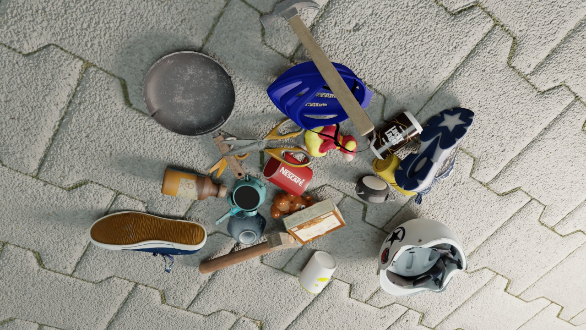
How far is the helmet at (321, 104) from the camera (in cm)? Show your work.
Opposite edges: (292, 67), (345, 120)
True size across the line of sight ≈ 16.3 cm
Size in pixels = sqrt((345 - 292)^2 + (120 - 67)^2) = 75 px
Focal length ≈ 420 px
Distance = focal length * true size / size in pixels = 420 * 16.3 / 75 = 91.3 cm
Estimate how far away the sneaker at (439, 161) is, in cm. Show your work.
Opposite edges: (473, 112), (415, 202)
True size across the line of sight ≈ 27.8 cm
Size in pixels = sqrt((473 - 415)^2 + (202 - 112)^2) = 107 px
Distance = focal length * true size / size in pixels = 420 * 27.8 / 107 = 109.1 cm
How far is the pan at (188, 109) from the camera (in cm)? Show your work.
Opposite edges: (156, 61), (229, 150)
True size across the line of sight ≈ 26.9 cm
Size in pixels = sqrt((229 - 156)^2 + (150 - 61)^2) = 115 px
Distance = focal length * true size / size in pixels = 420 * 26.9 / 115 = 98.2 cm
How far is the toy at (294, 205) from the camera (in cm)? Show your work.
Opposite edges: (270, 210), (313, 197)
True size across the line of sight ≈ 12.3 cm
Size in pixels = sqrt((313 - 270)^2 + (210 - 197)^2) = 45 px
Distance = focal length * true size / size in pixels = 420 * 12.3 / 45 = 114.8 cm
